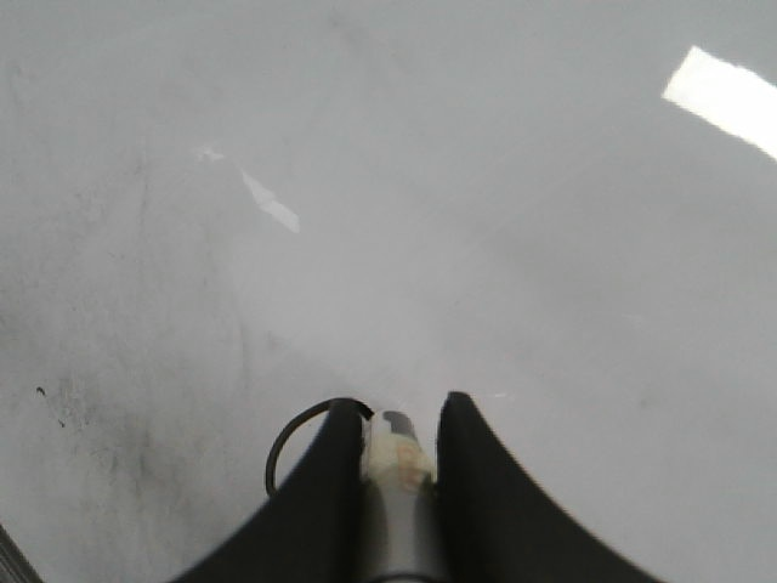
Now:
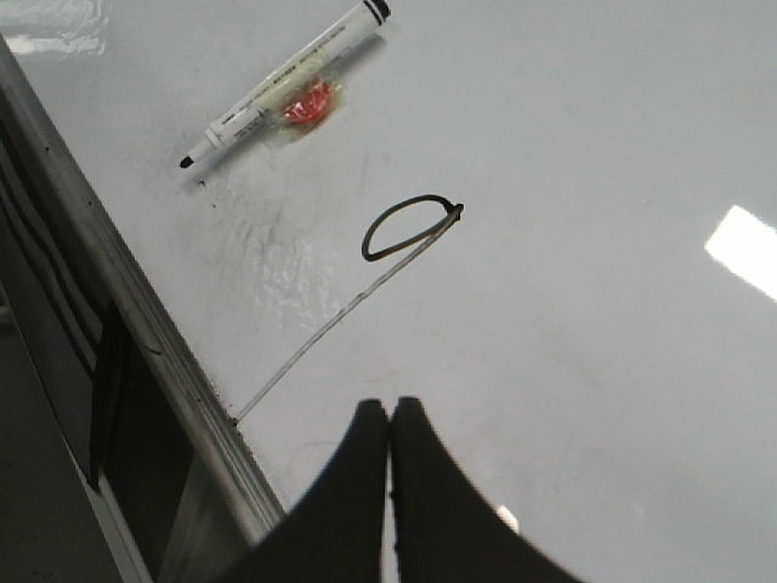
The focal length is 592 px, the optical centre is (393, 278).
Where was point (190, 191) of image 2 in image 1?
[28, 402]
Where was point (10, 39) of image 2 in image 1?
out of view
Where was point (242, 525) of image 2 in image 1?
out of view
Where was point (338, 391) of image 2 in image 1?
out of view
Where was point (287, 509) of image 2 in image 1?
out of view
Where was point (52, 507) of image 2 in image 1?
hidden
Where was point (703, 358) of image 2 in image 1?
out of view
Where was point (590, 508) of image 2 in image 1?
out of view
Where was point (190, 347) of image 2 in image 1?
out of view
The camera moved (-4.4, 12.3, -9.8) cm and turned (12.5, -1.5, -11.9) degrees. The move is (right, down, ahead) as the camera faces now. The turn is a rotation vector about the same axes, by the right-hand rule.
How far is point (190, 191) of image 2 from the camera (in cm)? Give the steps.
Same point in image 1: (28, 402)
Lens distortion: small
Corrected for the turn = (28, 402) rotated by (-12.5, 1.5, 11.9) degrees = (-3, 459)
Disparity in y = 459 - 191 = 268 px
Pixels from centre = 459 - 278 = 181 px
Depth = (focal length * move down - pixels from centre * move ahead) / disparity = (592 * 12.3 - 181 * (-9.8)) / 268 = (7281.6 - (-1773.8)) / 268 = 9055.4 / 268 = 33.8 cm
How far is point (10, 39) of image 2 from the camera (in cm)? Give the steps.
Same point in image 1: out of view, so can't triangulate
Depth ≈ 43.8 cm
